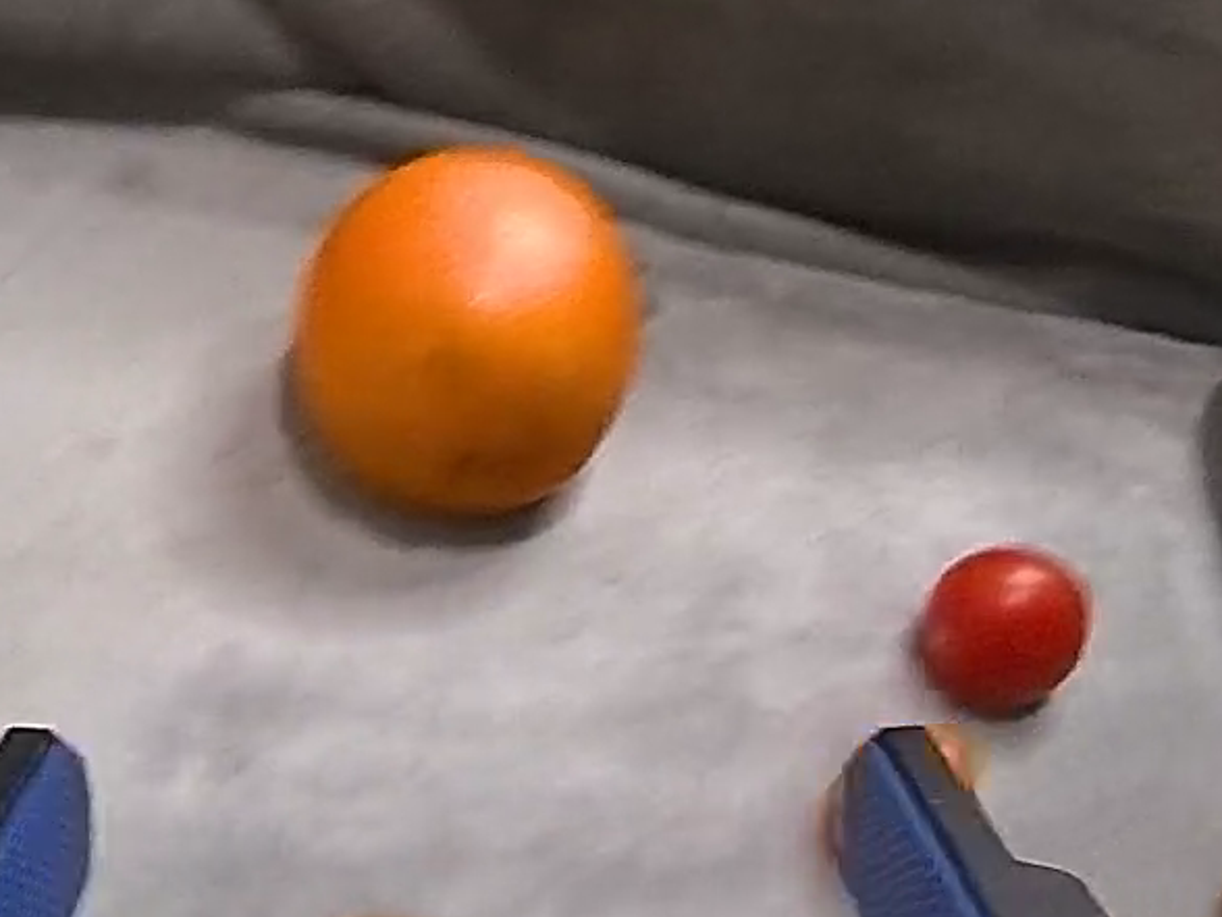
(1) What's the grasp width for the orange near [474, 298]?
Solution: 6.2 cm
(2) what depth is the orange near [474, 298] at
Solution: 21.6 cm
